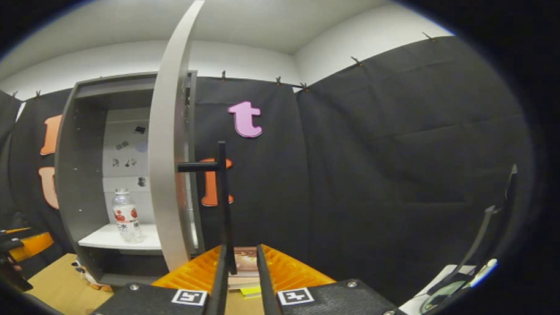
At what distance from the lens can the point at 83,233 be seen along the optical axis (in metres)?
0.288

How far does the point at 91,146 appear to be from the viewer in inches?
16.84

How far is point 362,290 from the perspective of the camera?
0.060 meters

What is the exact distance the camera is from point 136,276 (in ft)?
1.240

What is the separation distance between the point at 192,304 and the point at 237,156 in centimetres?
92.5

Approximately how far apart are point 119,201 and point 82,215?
0.225 metres

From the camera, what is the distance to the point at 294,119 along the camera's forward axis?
1172mm

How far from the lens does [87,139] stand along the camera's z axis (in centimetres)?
39.4

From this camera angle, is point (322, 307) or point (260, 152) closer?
point (322, 307)

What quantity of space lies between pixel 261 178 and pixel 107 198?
738 mm

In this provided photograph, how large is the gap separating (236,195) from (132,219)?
1.972ft

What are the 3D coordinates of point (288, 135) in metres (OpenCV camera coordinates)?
(0.052, -0.147, 1.124)

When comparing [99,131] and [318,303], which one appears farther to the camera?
[99,131]

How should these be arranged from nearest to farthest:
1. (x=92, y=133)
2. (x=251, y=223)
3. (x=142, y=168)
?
(x=92, y=133) → (x=142, y=168) → (x=251, y=223)

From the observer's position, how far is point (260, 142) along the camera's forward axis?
1035mm

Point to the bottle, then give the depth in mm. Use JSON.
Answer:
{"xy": [126, 215], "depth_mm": 305}

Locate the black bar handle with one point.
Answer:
(223, 204)

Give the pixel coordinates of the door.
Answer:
(171,149)

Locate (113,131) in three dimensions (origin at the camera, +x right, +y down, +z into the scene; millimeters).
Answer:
(-656, -141, 569)

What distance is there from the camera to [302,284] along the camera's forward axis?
0.080m
